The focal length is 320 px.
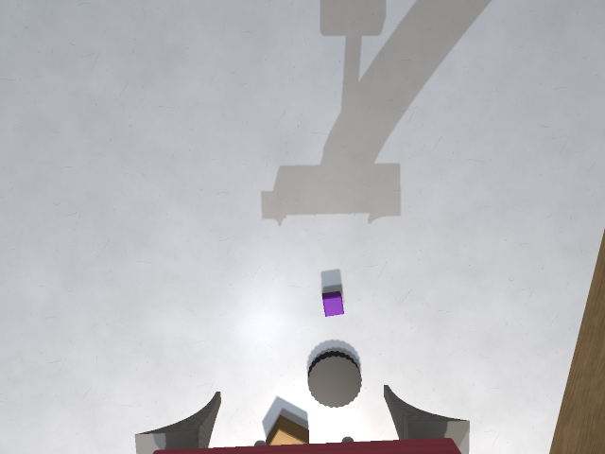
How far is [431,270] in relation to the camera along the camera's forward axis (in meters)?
0.361

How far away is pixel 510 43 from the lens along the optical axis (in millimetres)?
341

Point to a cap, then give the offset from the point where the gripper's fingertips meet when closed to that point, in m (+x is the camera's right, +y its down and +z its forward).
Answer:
[334, 379], offset (0.035, 0.079, 0.183)

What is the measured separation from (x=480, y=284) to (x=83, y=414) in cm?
47.7

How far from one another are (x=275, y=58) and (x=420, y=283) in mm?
290

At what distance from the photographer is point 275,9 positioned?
337mm

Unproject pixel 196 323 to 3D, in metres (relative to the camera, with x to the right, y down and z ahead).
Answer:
(-0.120, 0.108, 0.365)

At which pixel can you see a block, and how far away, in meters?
(333, 304), 0.343 meters

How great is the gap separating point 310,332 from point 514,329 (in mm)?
231

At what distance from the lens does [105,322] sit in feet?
1.197

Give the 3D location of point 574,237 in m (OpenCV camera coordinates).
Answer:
(0.301, 0.012, 0.358)

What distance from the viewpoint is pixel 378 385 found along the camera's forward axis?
37.2 cm

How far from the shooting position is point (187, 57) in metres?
0.341

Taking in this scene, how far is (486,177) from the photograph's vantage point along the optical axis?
352mm

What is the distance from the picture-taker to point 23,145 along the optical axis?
34.8 cm

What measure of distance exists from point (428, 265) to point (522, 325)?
0.129 metres
